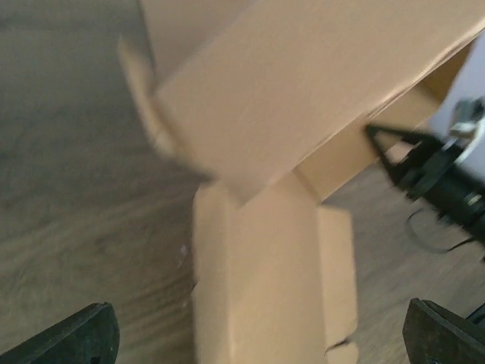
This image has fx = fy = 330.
The straight-line distance between the gripper tips and the box located at (x=260, y=91) is 77 millimeters.
